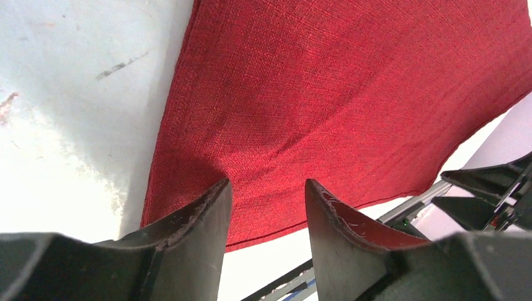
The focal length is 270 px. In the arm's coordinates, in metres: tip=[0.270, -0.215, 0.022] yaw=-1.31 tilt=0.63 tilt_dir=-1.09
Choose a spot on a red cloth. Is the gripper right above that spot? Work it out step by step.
Red cloth: at (331, 91)
Spot straight below the gripper: (253, 171)
Offset right in the image ≈ 0.054 m
Offset up in the image ≈ 0.035 m
Image right, in the arm's axes = (cos(yaw), sin(yaw)) = (cos(-1.31), sin(-1.31)) = (0.258, -0.966)
Image up, in the arm's axes = (-sin(yaw), cos(yaw)) = (0.966, 0.258)
Move = offset right × image right + offset up × image up = 0.054 × (0.258, -0.966) + 0.035 × (0.966, 0.258) = (0.048, -0.043) m
New position = tip + move = (0.270, -0.215) + (0.048, -0.043) = (0.318, -0.258) m
Length of the move = √(0.048² + (-0.043)²) = 0.064 m
Lined up (within 0.02 m)? 0.064 ≥ 0.02, so no
